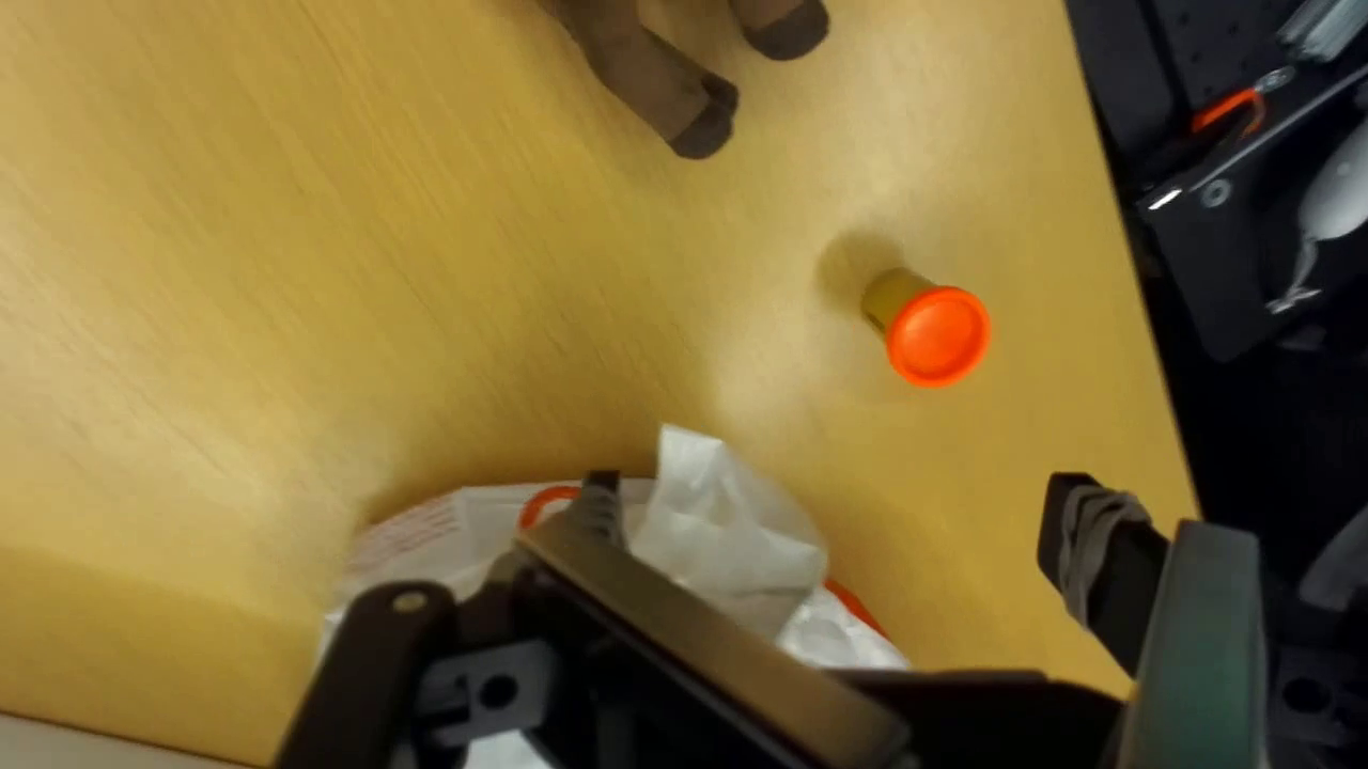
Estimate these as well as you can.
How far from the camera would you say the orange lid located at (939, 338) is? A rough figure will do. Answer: 38 cm
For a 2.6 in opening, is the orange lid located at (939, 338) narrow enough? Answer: yes
